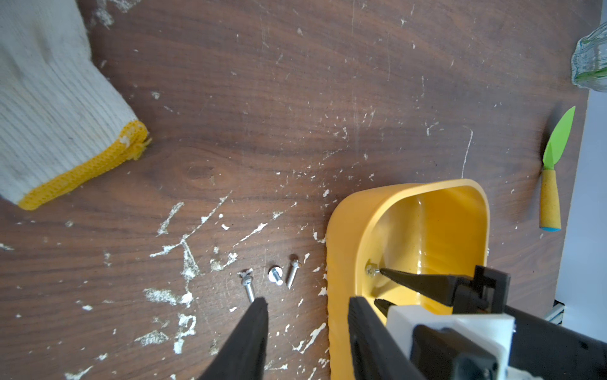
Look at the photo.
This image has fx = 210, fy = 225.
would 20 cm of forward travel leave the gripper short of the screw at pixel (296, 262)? no
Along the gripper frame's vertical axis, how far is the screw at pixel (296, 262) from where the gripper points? 5.4 cm down
